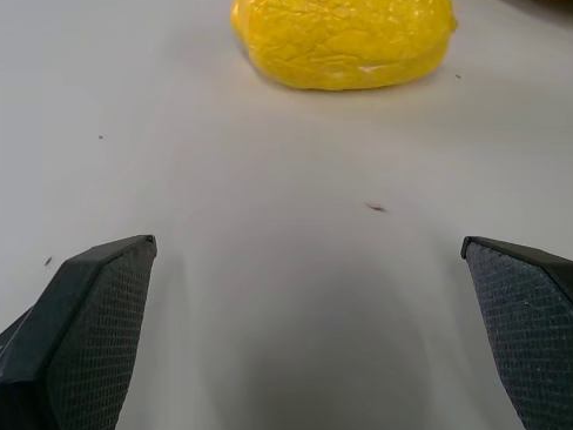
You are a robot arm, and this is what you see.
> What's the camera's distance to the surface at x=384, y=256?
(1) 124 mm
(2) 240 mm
1
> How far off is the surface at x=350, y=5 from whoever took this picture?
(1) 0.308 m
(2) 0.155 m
2
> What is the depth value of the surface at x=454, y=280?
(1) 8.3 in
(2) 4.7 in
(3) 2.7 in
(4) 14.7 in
2
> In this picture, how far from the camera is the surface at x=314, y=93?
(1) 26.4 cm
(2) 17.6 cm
2
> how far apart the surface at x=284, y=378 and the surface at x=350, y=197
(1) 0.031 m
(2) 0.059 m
2
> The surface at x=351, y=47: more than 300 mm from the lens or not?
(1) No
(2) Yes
1
